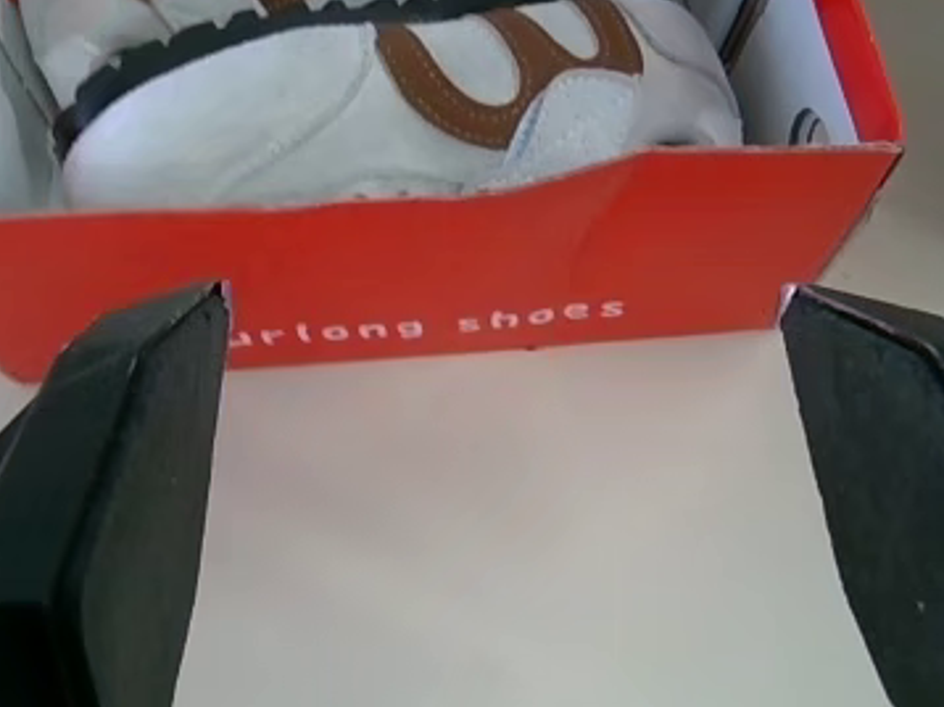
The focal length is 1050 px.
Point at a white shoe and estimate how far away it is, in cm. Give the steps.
Location: (536, 75)
Endpoints: (61, 153), (712, 47)
Span in the image = sqrt((712 - 61)^2 + (153 - 47)^2) = 660 px
Physical span ≈ 14.8 cm
Depth = focal length * physical span / span in the image = 1050 * 14.8 / 660 = 23.5 cm
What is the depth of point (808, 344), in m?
0.101
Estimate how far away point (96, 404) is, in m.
0.073
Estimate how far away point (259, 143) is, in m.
0.219
